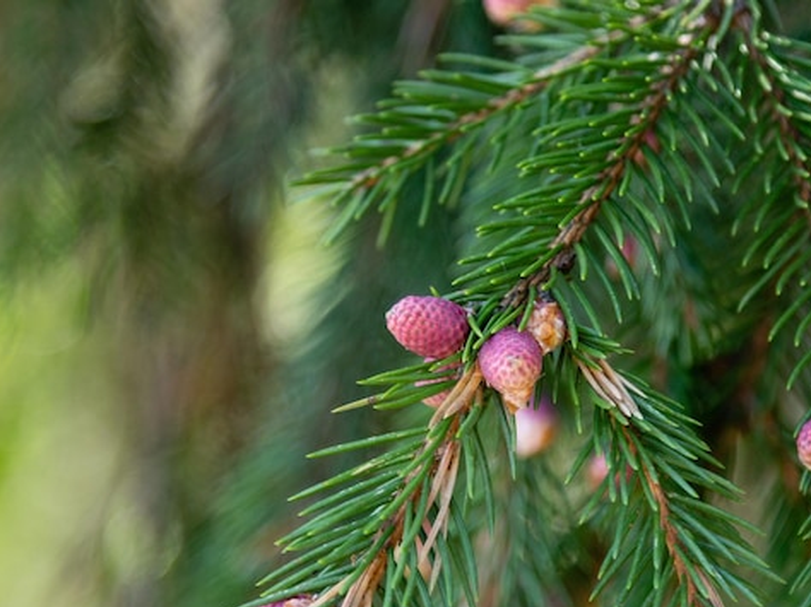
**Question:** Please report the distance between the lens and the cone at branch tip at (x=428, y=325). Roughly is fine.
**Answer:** about 30cm

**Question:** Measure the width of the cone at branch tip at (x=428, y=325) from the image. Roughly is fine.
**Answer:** about 1cm

